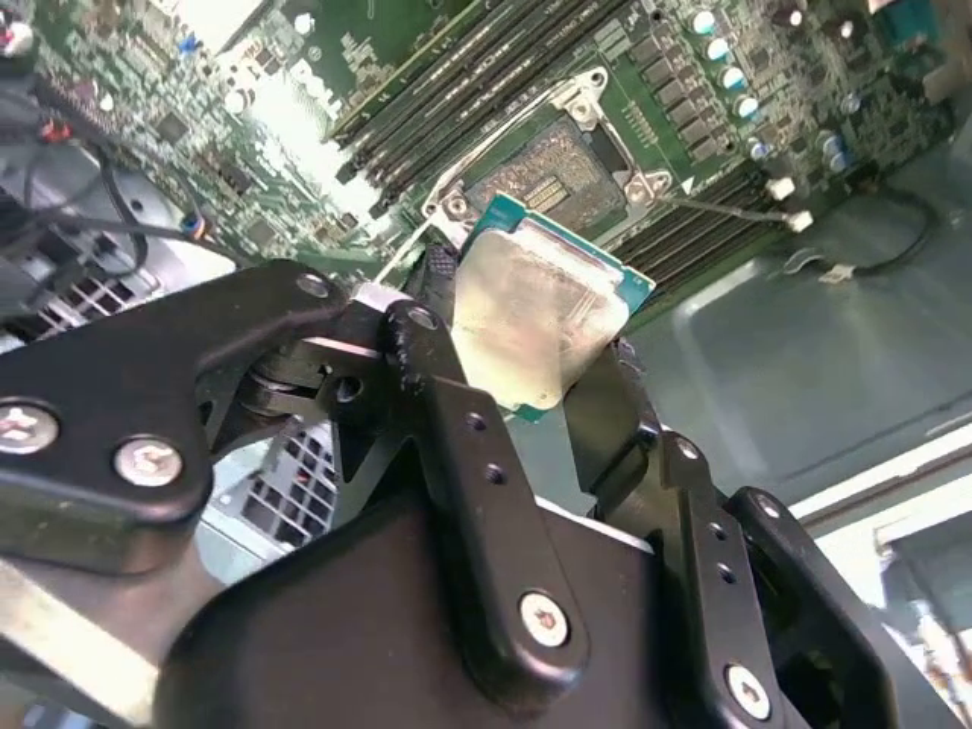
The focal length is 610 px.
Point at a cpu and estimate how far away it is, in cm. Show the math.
Pixel: (542, 309)
Endpoints: (455, 270), (597, 354)
Size in the image = √((597 − 455)² + (354 − 270)²) = 165 px
Actual size ≈ 4.1 cm
Depth = focal length × actual size ÷ size in the image = 610 × 4.1 ÷ 165 = 15.2 cm
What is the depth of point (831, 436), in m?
0.21
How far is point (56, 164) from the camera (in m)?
0.29
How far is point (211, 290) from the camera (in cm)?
9.0
